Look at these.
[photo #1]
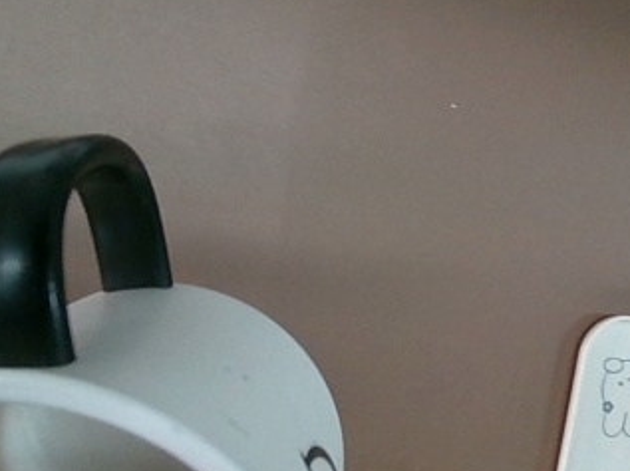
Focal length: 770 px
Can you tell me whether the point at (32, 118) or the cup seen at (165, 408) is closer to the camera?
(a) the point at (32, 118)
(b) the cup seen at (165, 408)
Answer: b
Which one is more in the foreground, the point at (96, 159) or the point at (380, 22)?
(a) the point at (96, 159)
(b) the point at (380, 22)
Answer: a
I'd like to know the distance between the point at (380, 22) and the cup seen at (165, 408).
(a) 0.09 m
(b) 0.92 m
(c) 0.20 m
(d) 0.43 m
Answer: d
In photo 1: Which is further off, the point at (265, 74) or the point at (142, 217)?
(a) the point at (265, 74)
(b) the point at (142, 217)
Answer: a
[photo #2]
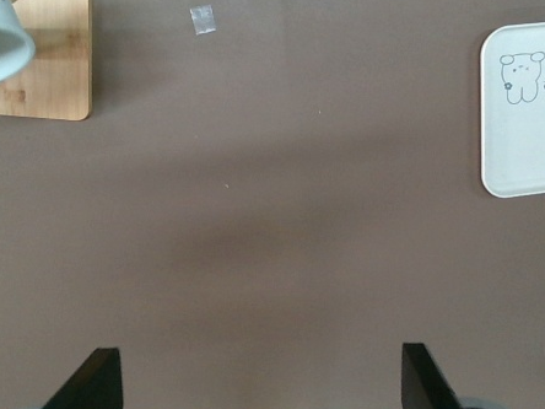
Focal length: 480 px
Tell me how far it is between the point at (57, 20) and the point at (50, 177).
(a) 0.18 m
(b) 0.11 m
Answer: a
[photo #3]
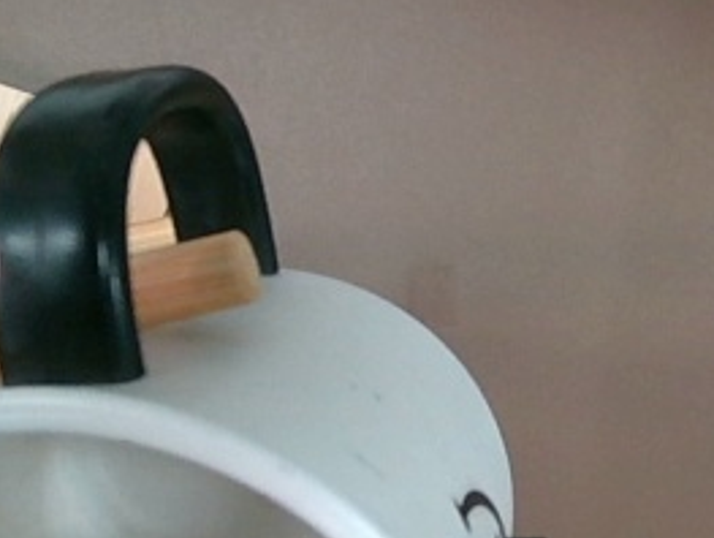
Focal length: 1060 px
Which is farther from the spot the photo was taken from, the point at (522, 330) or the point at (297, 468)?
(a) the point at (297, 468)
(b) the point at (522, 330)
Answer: b
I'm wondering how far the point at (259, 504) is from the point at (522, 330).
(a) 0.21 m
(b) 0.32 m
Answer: b
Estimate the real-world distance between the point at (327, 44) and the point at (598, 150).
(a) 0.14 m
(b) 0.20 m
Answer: a
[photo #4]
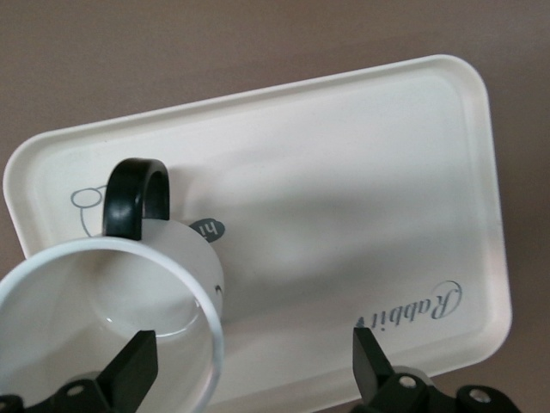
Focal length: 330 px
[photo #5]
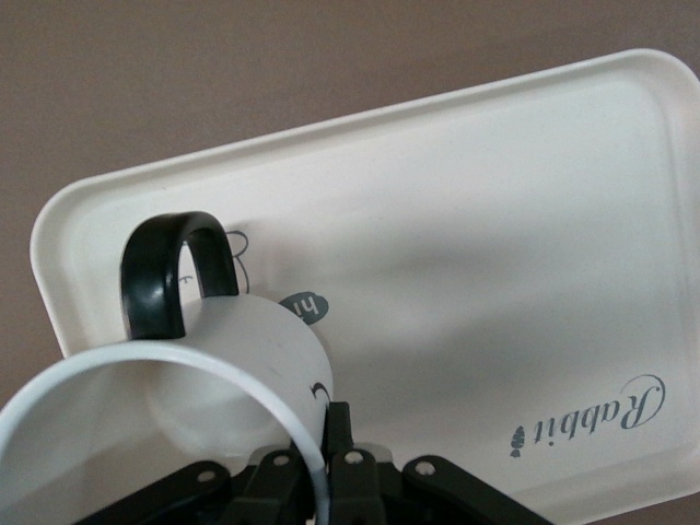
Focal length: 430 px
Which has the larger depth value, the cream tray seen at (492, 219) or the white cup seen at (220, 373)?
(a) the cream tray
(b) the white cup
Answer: a
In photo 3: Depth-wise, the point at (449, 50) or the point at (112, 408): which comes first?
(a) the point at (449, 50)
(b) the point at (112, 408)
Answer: b
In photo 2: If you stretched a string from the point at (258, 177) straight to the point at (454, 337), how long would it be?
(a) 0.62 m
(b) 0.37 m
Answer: b
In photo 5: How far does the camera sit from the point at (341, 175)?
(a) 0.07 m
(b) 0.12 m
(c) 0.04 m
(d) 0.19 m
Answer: d
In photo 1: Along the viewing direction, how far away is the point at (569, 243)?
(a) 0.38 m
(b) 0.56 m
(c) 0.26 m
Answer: b
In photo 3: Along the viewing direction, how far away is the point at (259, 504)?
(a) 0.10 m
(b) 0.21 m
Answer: b
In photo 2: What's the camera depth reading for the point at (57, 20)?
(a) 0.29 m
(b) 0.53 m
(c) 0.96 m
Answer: b
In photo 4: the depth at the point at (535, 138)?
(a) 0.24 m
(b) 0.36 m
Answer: a
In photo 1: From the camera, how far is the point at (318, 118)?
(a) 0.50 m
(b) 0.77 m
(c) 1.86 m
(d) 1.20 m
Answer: a
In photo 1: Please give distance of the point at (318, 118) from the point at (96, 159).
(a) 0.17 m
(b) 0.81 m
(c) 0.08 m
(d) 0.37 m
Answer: d
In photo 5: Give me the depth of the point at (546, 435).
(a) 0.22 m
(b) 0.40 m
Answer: a
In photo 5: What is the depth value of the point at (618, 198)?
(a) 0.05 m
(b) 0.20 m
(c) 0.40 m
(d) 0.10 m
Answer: b
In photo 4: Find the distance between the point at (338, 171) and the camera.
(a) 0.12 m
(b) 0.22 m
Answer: b
